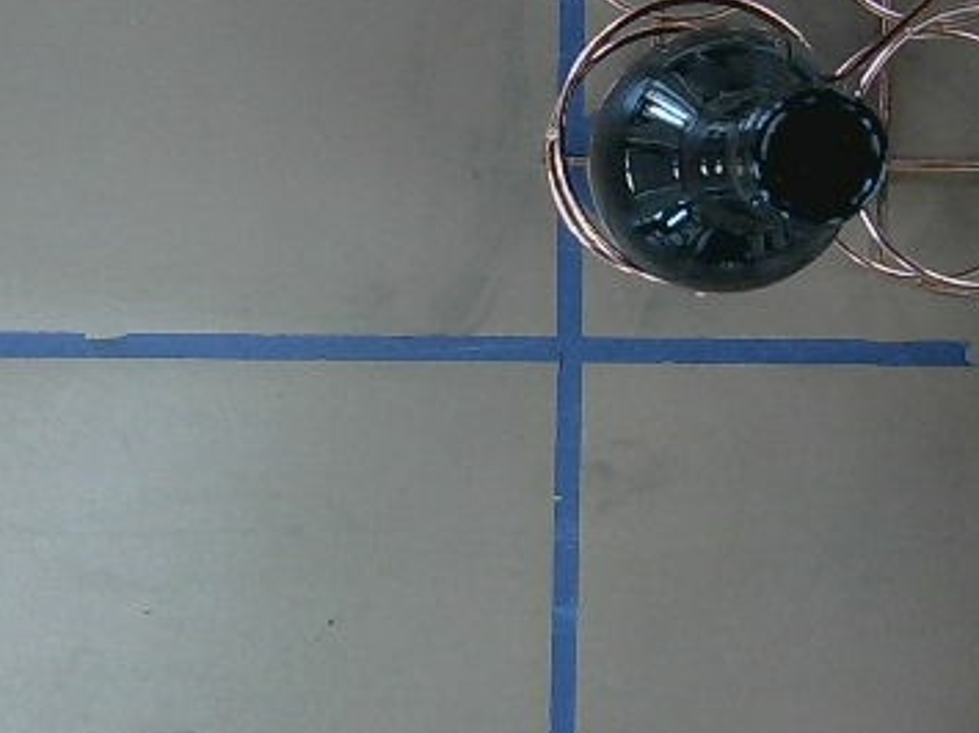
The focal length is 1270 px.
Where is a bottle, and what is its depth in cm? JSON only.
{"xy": [734, 163], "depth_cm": 25.5}
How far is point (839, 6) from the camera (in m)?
0.490
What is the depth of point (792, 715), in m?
0.502
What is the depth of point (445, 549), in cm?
50.3
